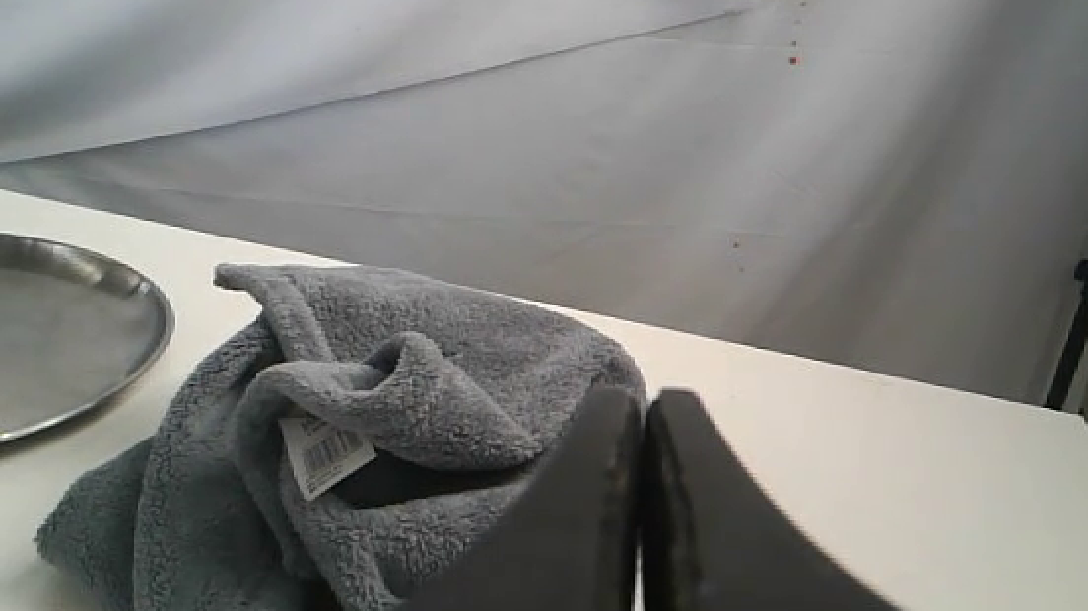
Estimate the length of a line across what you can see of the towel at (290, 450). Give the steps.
Actual size: about 22.6 cm
Edges: (102, 604), (486, 291)
Size in pixels = sqrt((486 - 102)^2 + (604 - 291)^2) = 495 px
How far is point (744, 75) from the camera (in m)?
1.227
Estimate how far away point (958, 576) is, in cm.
50.6
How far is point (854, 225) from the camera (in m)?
1.284
